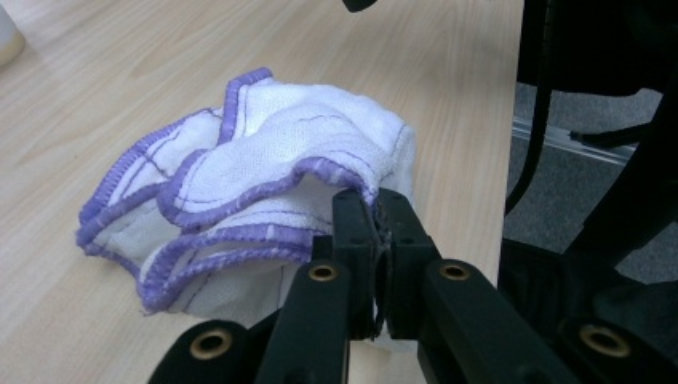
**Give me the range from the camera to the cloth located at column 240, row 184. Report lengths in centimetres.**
11.4cm or so.

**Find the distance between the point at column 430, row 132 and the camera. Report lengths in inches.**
It's roughly 9.0in from the lens.

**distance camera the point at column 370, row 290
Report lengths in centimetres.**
The camera is 7.7cm from the point at column 370, row 290.

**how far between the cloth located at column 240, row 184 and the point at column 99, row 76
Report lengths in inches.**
It's about 7.8in.

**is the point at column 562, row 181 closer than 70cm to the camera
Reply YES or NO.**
NO

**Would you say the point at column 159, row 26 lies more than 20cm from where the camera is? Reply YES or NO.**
YES

